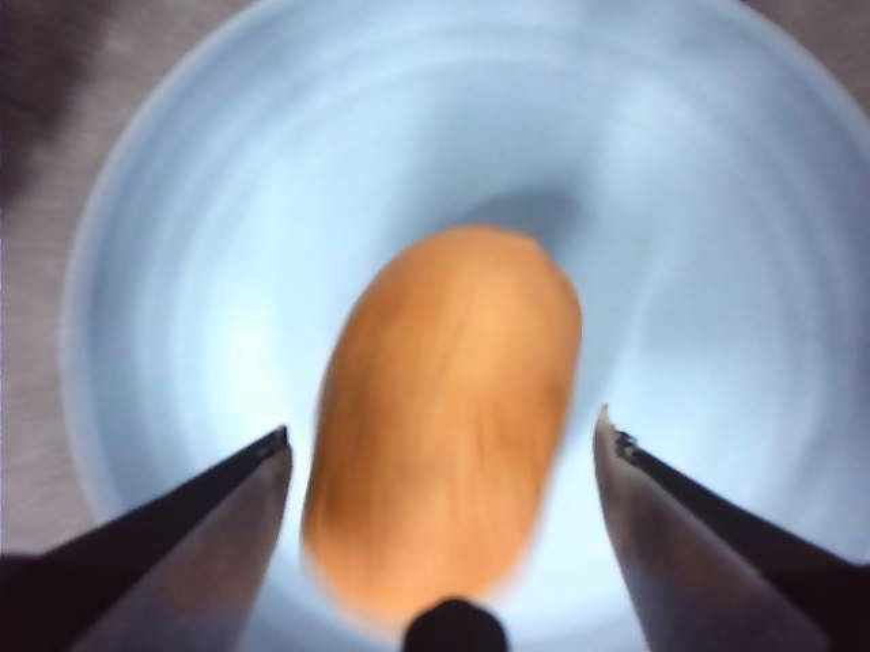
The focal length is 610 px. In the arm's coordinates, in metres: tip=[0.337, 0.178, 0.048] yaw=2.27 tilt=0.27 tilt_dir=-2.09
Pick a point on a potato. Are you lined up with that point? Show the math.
Potato: at (445, 397)
Going straight down, the gripper lands at: (445, 442)
Gap right in the image ≈ 0.002 m
Gap up in the image ≈ 0.015 m
Image right, in the arm's axes = (cos(yaw), sin(yaw)) = (cos(2.27), sin(2.27)) = (-0.644, 0.765)
Image up, in the arm's axes = (-sin(yaw), cos(yaw)) = (-0.765, -0.644)
Move = gap right * image right + gap up * image up = 0.002 * (-0.644, 0.765) + 0.015 * (-0.765, -0.644) = (-0.013, -0.008) m
Target = tip + move = (0.337, 0.178) + (-0.013, -0.008) = (0.324, 0.170) m
Distance to move = sqrt((-0.013)^2 + (-0.008)^2) = 0.015 m
Lined up (within 0.02 m)? 0.015 < 0.02, so yes
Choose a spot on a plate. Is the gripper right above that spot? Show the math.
Plate: at (662, 139)
Going straight down, the gripper lands at: (445, 442)
Gap right in the image ≈ 0.049 m
Gap up in the image ≈ 0.069 m
Image right, in the arm's axes = (cos(yaw), sin(yaw)) = (cos(2.27), sin(2.27)) = (-0.644, 0.765)
Image up, in the arm's axes = (-sin(yaw), cos(yaw)) = (-0.765, -0.644)
Move = gap right * image right + gap up * image up = 0.049 * (-0.644, 0.765) + 0.069 * (-0.765, -0.644) = (-0.084, -0.007) m
Target = tip + move = (0.337, 0.178) + (-0.084, -0.007) = (0.253, 0.171) m
Distance to move = sqrt((-0.084)^2 + (-0.007)^2) = 0.084 m
Lined up (within 0.02 m)? 0.084 >= 0.02, so no
